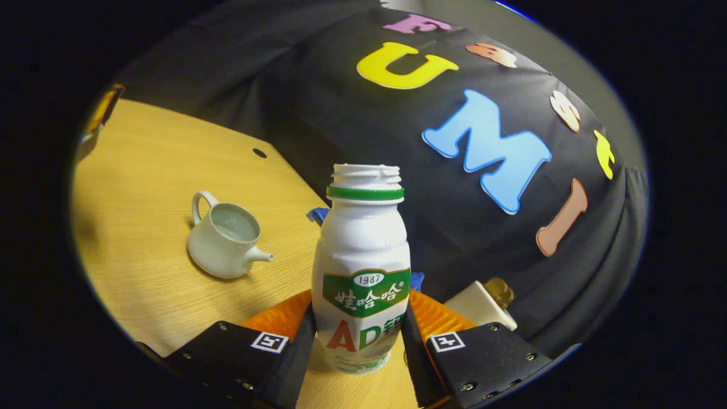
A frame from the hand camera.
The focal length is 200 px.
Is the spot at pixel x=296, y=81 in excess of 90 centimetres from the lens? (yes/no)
No

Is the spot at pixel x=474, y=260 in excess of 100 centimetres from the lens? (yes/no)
No

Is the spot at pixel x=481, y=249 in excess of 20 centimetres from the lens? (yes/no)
Yes

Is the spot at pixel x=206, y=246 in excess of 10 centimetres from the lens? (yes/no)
Yes

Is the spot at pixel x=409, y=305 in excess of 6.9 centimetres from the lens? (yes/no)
Yes

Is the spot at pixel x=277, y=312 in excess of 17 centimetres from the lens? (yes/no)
No

